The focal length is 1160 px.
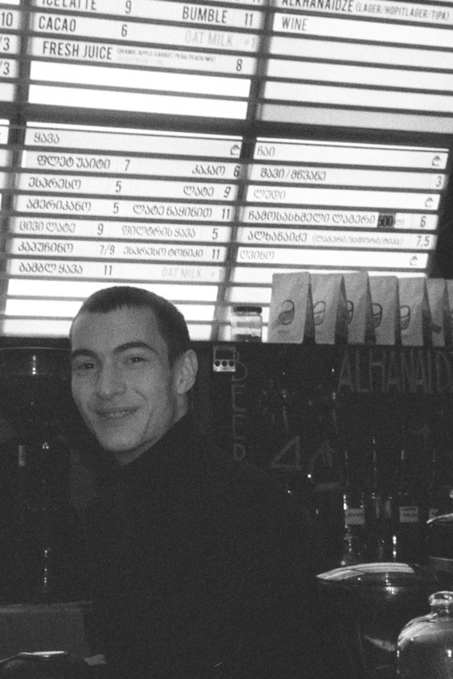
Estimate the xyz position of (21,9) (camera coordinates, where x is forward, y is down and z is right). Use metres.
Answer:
(3.93, -1.10, -0.69)

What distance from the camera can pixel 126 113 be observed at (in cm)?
409

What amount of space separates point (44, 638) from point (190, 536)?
4.68ft

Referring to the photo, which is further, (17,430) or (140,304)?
(17,430)

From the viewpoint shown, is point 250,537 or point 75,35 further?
point 75,35

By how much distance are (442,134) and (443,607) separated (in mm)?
3141

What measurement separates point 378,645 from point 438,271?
318cm

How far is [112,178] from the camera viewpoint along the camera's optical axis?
4127mm

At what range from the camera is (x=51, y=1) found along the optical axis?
3940 millimetres

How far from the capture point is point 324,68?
4.26 meters

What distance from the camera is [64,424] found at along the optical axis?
396 centimetres

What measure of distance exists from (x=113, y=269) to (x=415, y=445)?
1337mm

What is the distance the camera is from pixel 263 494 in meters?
2.43

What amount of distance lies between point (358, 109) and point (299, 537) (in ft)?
7.74

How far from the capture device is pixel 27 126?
4.03m

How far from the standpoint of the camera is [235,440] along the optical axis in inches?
167

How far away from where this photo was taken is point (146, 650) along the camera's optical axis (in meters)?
2.29

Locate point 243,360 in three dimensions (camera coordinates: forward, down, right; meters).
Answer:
(4.27, 0.08, 0.06)

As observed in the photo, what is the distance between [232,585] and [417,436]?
2314 millimetres

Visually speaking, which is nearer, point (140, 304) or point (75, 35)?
point (140, 304)

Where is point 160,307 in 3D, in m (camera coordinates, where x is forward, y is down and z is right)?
(2.61, -0.07, -0.15)
